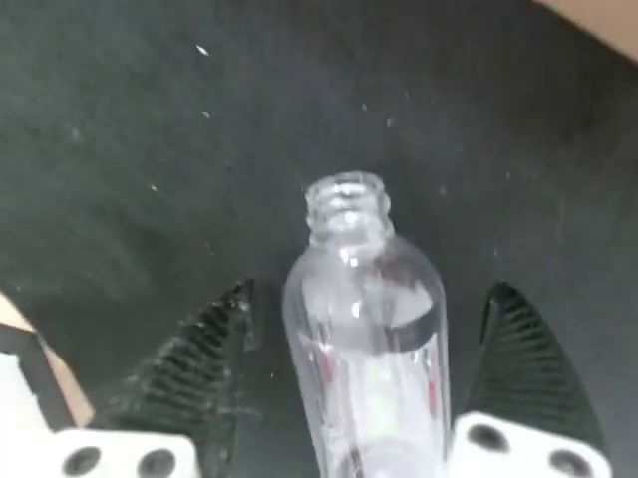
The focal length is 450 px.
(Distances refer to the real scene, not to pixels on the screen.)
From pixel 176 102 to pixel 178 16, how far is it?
0.02m

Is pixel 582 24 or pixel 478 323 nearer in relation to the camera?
pixel 582 24

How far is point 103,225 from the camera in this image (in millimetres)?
121

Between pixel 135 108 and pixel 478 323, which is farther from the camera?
pixel 478 323

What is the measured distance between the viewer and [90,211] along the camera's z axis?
119 mm

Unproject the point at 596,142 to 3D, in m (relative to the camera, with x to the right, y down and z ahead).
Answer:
(0.078, -0.025, 0.125)

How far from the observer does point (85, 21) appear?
0.328ft

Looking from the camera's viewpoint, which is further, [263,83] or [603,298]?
[603,298]

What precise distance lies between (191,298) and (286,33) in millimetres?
78

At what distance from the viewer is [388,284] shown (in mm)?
120

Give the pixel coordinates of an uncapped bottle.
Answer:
[365, 338]

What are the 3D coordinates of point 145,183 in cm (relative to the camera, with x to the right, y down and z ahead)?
(-4.4, -1.3, 11.8)

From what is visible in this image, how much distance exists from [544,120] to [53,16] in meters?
0.12

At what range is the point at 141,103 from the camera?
0.358 ft

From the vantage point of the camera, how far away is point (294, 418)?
0.16m

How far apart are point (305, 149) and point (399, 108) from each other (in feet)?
0.09

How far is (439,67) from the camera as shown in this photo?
11.2 cm

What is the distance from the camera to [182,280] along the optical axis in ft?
0.43
